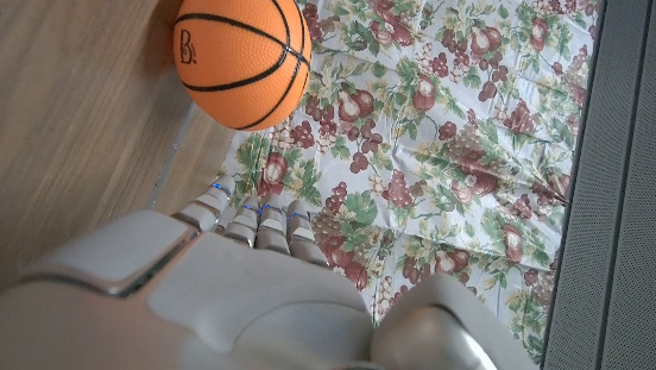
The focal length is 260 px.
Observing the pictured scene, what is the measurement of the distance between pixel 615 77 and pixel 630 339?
103.5 centimetres

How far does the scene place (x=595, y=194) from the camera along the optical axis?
1182 millimetres

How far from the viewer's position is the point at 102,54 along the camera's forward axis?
143mm

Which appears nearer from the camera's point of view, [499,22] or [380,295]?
[380,295]

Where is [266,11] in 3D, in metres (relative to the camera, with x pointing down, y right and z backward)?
(-0.110, -0.042, -0.178)

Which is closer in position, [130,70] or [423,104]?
[130,70]

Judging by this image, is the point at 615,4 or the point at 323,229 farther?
the point at 615,4

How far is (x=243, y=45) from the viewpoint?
0.17 m

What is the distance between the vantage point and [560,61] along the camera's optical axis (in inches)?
29.71

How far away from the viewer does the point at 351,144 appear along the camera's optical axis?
2.039 ft

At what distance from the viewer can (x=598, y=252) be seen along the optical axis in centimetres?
114.0

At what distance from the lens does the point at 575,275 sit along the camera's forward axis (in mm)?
1147

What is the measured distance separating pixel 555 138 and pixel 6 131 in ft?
3.22

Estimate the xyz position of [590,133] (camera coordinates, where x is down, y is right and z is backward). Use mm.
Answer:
(-210, 1158, -1219)

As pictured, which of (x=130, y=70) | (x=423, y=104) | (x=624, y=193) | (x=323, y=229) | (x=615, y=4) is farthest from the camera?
(x=615, y=4)

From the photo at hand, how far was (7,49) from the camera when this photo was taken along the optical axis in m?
0.10

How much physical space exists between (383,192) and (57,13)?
0.57 metres

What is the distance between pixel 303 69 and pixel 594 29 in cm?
102.5

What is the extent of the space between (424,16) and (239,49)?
2.222ft

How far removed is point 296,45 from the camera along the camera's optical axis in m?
0.20

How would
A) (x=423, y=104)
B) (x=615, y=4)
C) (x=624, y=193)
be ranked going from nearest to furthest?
(x=423, y=104)
(x=624, y=193)
(x=615, y=4)

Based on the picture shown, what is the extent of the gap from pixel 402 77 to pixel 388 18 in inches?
6.38

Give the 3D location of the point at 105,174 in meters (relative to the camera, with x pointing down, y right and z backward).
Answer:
(-0.007, -0.160, -0.181)
